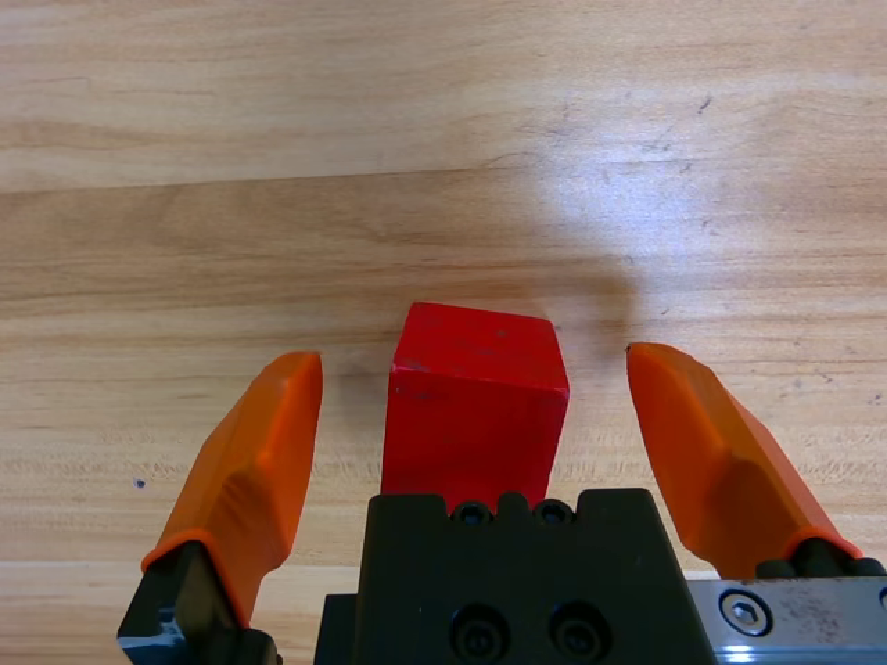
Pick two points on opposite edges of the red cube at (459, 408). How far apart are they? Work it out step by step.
True size ≈ 3.7 cm
Edges: (389, 398), (563, 423)
Size in pixels = √((563 − 389)² + (423 − 398)²) = 176 px
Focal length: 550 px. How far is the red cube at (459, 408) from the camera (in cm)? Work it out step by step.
Distance from the camera = focal length × true size ÷ size in pixels = 550 × 3.7 ÷ 176 = 11.6 cm
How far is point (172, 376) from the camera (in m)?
0.172
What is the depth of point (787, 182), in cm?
13.6
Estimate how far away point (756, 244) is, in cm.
14.3
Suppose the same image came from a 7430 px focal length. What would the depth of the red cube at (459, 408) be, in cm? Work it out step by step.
Distance from the camera = focal length × true size ÷ size in pixels = 7430 × 3.7 ÷ 176 = 156.2 cm
